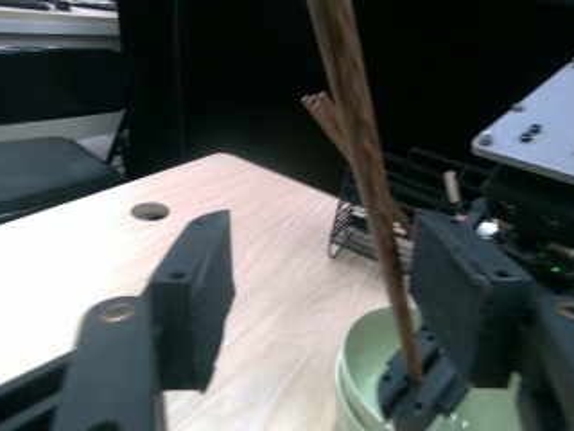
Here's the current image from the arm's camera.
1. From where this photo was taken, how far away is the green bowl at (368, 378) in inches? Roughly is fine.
approx. 12 in
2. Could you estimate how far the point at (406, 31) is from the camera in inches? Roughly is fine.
approx. 34 in
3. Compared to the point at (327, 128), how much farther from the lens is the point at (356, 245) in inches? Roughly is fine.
approx. 4 in
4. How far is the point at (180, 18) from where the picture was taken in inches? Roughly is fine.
approx. 55 in
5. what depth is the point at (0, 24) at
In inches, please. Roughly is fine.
approx. 48 in
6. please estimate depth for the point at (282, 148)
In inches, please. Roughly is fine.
approx. 52 in
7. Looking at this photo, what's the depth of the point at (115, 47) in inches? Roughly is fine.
approx. 63 in
